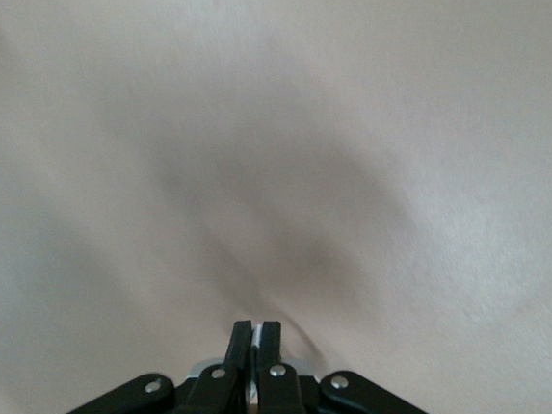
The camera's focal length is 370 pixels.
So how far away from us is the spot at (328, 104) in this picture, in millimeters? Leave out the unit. 186
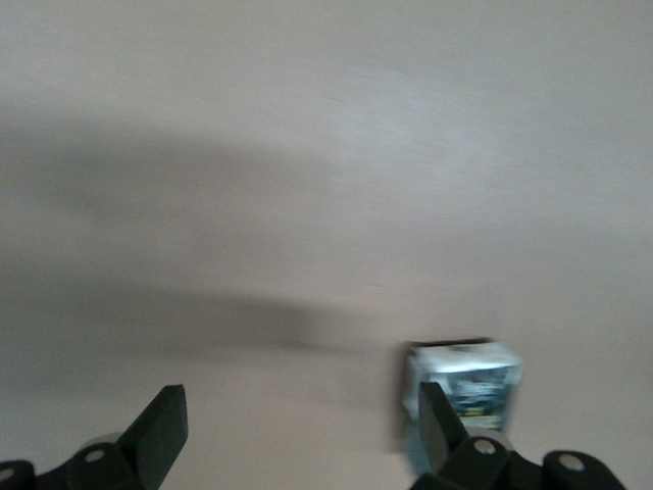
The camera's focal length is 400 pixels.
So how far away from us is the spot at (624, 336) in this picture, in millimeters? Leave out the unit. 234
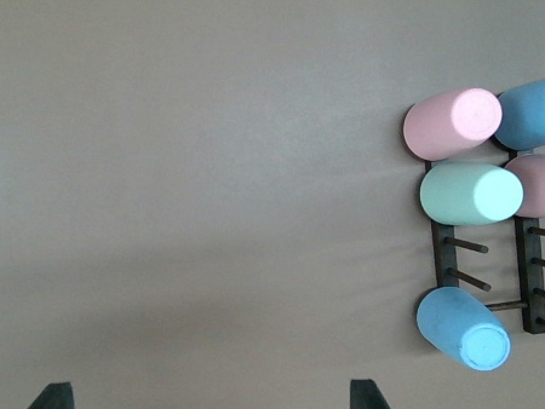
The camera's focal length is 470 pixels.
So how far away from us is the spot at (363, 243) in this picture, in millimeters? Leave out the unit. 604
